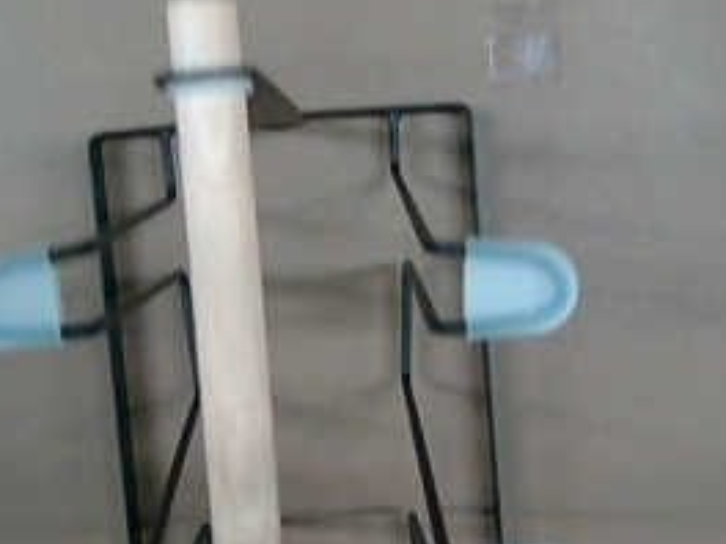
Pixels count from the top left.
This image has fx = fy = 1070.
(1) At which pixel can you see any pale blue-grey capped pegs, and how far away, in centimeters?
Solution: 518,287, 22.8cm
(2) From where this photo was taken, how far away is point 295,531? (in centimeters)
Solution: 38.2
